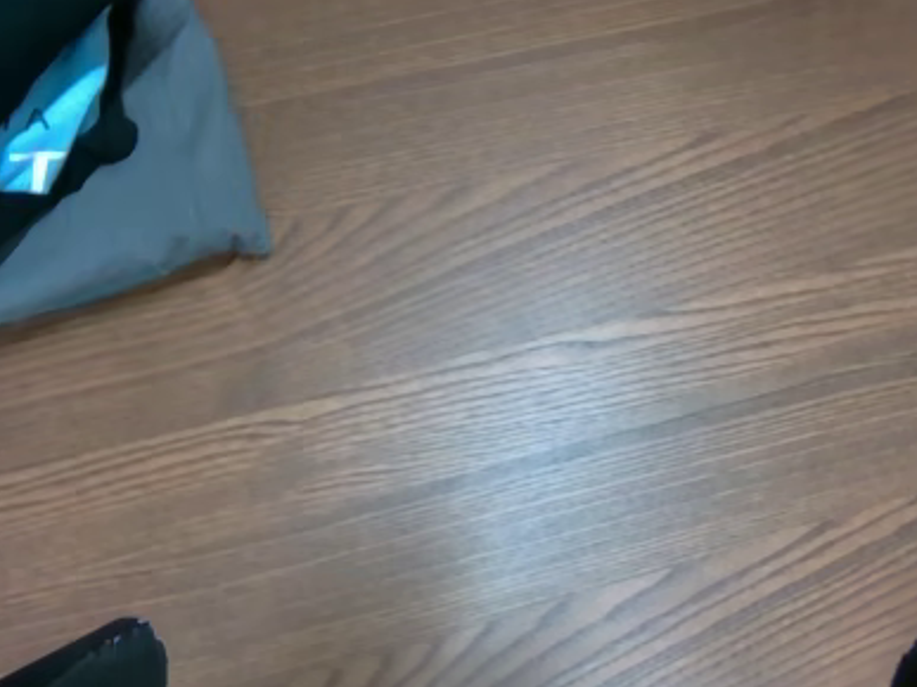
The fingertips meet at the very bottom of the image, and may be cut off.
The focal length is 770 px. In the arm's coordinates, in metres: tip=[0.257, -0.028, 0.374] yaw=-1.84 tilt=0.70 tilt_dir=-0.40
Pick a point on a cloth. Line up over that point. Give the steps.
Cloth: at (164, 212)
Where the gripper would land: (458, 595)
Gap right in the image ≈ -0.181 m
Gap up in the image ≈ 0.215 m
Image right, in the arm's axes = (cos(yaw), sin(yaw)) = (cos(-1.84), sin(-1.84)) = (-0.266, -0.964)
Image up, in the arm's axes = (-sin(yaw), cos(yaw)) = (0.964, -0.266)
Move = gap right × image right + gap up × image up = -0.181 × (-0.266, -0.964) + 0.215 × (0.964, -0.266) = (0.255, 0.117) m
Goal = tip + move = (0.257, -0.028) + (0.255, 0.117) = (0.512, 0.089) m
Distance to move = √(0.255² + 0.117²) = 0.281 m
Lined up before moving (within 0.02 m)? 0.281 ≥ 0.02, so no
